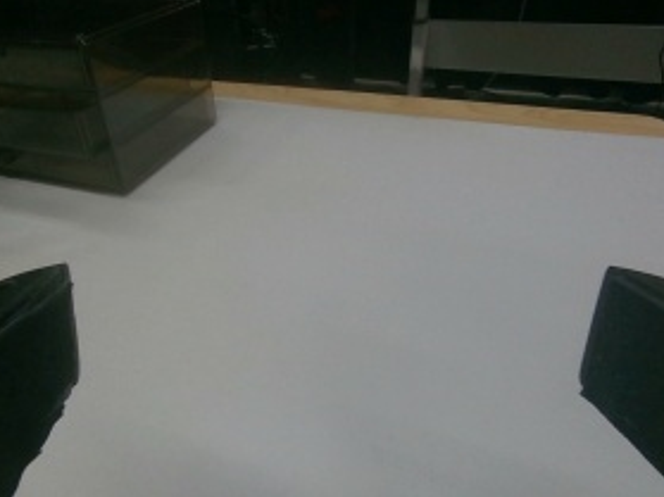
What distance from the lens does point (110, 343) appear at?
23.6 centimetres

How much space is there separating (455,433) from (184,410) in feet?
0.353

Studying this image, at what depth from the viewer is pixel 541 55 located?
5.186 ft

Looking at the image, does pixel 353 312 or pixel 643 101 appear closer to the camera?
pixel 353 312

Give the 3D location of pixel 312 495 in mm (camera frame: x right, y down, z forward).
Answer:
(-7, 87, 180)

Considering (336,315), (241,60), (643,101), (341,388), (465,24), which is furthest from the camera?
(241,60)

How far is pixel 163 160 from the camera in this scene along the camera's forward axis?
1.248 feet

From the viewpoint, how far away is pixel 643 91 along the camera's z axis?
1.763 m

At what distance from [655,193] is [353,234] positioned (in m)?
0.191

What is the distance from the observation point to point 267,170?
0.374 meters

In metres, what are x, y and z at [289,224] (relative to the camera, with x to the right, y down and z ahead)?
(-0.027, -0.015, 0.317)

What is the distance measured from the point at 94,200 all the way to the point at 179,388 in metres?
0.186

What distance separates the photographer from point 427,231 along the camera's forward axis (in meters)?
0.310

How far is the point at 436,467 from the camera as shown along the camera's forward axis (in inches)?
7.49

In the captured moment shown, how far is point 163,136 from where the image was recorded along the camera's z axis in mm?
376

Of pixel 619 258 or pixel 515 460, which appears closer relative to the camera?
pixel 515 460

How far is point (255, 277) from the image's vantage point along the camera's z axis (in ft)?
0.908

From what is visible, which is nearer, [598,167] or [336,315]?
[336,315]

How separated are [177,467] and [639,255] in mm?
256

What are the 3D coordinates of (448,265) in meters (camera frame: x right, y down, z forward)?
(0.061, 0.009, 0.286)

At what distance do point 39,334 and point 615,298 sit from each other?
8.7cm

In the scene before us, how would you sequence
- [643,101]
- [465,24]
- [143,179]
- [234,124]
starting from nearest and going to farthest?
[143,179] → [234,124] → [465,24] → [643,101]
